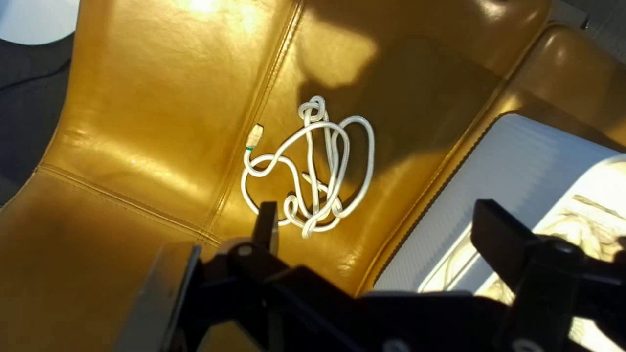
Query: For the gold chair at pixel (166, 107) and the spot at (472, 188), how much farther from the camera is the first?
Result: That's about 7.7 cm.
Query: For the spot at (26, 172) and the spot at (124, 95), how much farther from the camera is the first?
Result: That's about 89.1 cm.
Query: For the spot at (25, 80) and the spot at (210, 177), how much farther from the camera is the first?
Result: That's about 74.0 cm.
Query: what is distance of the spot at (330, 118) to the camera
Result: Roughly 40.3 cm.
Query: Find the distance between the spot at (134, 72) and the camera.
Result: Depth: 40.6 cm.
Query: How far would I have to move to get from the spot at (25, 80) to the spot at (210, 177) in a straight line?
Result: Close to 114.9 cm.
